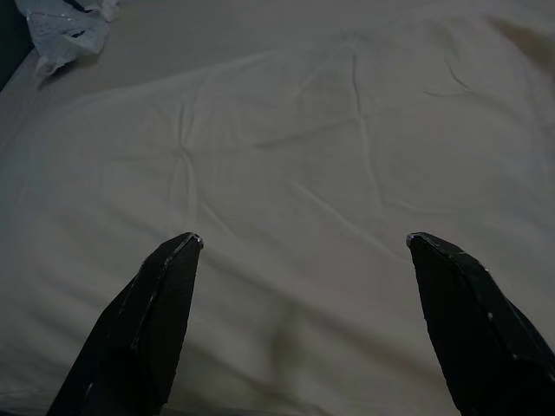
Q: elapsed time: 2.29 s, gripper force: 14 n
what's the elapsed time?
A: 2.29 s
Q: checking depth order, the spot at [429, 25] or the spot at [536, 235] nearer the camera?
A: The spot at [536, 235].
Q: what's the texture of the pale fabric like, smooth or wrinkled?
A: wrinkled with creases
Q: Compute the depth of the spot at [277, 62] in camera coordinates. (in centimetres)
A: 33.8 centimeters.
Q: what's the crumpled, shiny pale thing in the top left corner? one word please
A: bag
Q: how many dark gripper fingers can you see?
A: there are two gripper fingers.
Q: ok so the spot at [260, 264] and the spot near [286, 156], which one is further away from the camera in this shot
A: The spot near [286, 156].
